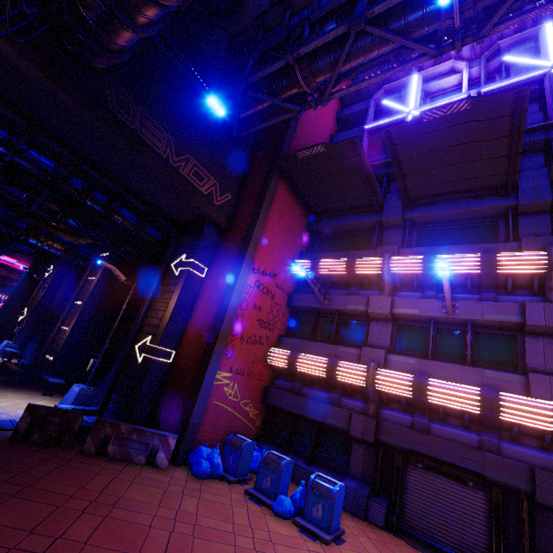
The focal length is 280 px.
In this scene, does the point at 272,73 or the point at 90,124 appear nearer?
the point at 90,124

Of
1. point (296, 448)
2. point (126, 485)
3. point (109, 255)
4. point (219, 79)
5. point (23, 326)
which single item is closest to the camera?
point (126, 485)

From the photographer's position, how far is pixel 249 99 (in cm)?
1215

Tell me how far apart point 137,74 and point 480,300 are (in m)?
14.9

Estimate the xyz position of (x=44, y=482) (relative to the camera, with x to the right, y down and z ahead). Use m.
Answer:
(-5.03, 4.47, 6.00)

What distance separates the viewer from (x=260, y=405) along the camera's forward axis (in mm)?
12539

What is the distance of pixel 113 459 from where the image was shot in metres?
8.08

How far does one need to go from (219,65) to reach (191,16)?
2000 millimetres

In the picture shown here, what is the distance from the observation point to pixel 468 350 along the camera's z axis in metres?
9.45

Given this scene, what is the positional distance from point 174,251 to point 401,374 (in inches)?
445

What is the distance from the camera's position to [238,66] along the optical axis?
13000mm

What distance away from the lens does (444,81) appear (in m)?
15.3

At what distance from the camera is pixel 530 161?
37.1 feet

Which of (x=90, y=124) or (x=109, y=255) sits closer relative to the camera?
(x=90, y=124)

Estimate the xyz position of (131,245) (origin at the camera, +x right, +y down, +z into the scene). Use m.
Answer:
(-7.66, -1.62, 14.63)

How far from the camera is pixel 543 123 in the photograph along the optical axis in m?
10.8

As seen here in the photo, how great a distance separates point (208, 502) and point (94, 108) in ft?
39.0

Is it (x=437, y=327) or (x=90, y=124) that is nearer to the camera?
(x=90, y=124)

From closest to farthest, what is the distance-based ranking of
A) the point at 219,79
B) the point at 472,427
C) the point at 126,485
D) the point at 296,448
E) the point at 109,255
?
1. the point at 126,485
2. the point at 472,427
3. the point at 296,448
4. the point at 219,79
5. the point at 109,255

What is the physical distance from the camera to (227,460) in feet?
30.8

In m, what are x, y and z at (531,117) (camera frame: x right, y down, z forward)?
(10.63, -6.60, 11.51)

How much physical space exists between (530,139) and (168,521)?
17322 millimetres

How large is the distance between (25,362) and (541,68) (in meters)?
32.9
